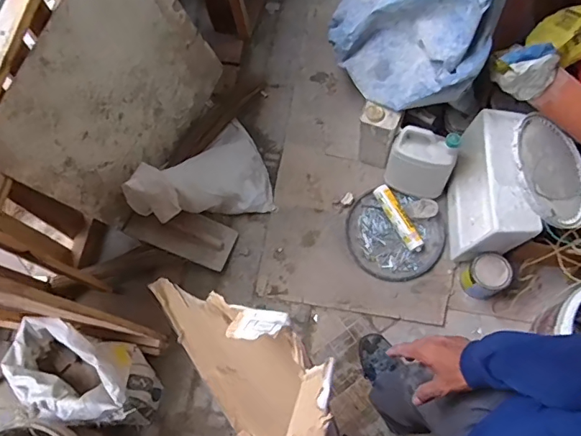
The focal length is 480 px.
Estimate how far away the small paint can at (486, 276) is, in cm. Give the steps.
Opposite edges: (463, 290), (508, 261)
Physical size ≈ 15.1 cm
Size in the image = sqrt((508 - 463)^2 + (290 - 261)^2) = 54 px
Depth = focal length * physical size / size in the image = 480 * 15.1 / 54 = 134.2 cm
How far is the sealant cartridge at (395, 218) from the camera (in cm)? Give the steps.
Opposite edges: (378, 186), (420, 251)
Physical size ≈ 23.1 cm
Size in the image = sqrt((420 - 378)^2 + (251 - 186)^2) = 77 px
Depth = focal length * physical size / size in the image = 480 * 23.1 / 77 = 144.0 cm
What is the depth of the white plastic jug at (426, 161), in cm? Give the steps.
Opposite edges: (428, 130), (413, 196)
Physical size ≈ 19.7 cm
Size in the image = sqrt((428 - 413)^2 + (196 - 130)^2) = 68 px
Depth = focal length * physical size / size in the image = 480 * 19.7 / 68 = 139.1 cm
